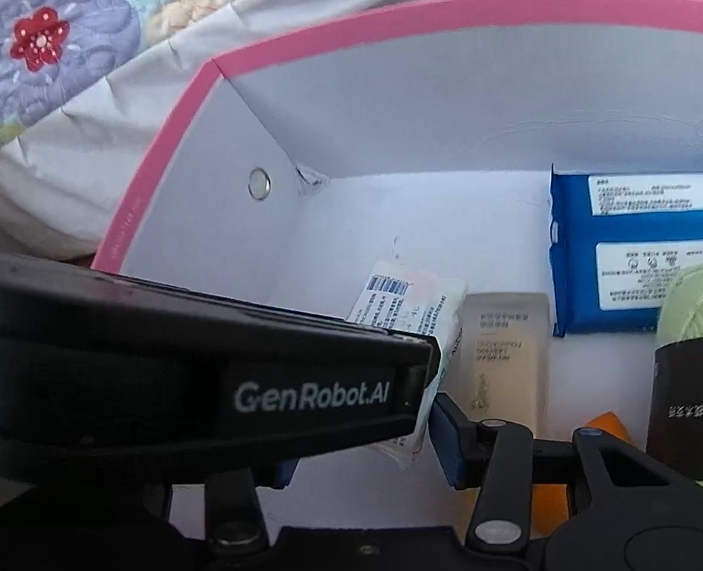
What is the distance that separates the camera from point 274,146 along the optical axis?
0.829 ft

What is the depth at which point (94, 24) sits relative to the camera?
220mm

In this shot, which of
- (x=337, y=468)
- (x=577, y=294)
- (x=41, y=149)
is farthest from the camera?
(x=41, y=149)

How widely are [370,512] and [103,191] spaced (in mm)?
301

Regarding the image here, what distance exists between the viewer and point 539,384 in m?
0.149

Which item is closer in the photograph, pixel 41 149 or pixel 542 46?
pixel 542 46

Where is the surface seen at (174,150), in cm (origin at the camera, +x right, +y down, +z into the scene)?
(-8.3, -6.3, 18.8)

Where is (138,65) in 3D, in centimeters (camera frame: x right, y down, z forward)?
(-14.5, -15.1, 24.8)

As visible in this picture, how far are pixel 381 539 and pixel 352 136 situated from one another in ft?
0.704

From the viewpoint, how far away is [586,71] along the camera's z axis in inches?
5.89

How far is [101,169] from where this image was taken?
296 millimetres

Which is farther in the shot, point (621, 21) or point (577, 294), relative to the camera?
point (577, 294)

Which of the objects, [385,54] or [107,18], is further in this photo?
[107,18]

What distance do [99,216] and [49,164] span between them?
0.212 ft

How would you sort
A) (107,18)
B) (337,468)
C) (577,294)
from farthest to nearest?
(107,18), (337,468), (577,294)

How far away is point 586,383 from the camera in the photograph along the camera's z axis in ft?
0.543

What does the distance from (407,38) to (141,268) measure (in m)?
0.149

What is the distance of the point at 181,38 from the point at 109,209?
0.502ft

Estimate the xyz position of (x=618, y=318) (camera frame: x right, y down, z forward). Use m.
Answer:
(0.112, 0.013, 0.160)

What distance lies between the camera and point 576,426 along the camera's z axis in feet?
0.525

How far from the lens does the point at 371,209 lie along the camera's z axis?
0.254 m

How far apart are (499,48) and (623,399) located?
15.5 cm

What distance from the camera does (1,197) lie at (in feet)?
0.999
